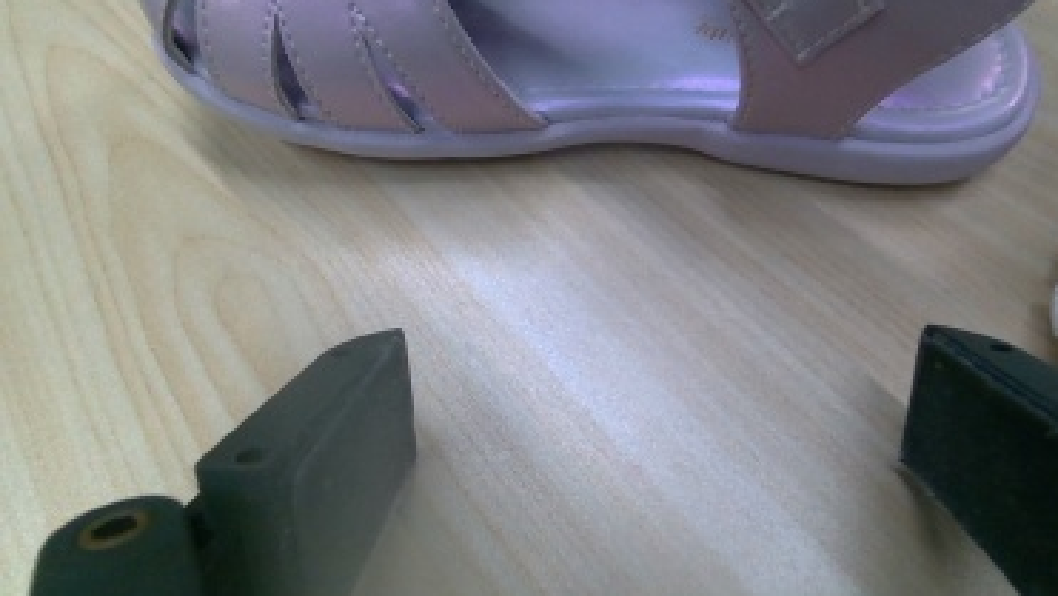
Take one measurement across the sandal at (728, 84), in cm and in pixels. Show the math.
Actual span: about 17.0 cm
Edge pixels: (183, 84), (1036, 84)
Apparent span = 1036 - 183 = 853 px
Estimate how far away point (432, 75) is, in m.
0.110
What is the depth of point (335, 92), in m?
0.113
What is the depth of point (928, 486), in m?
0.091
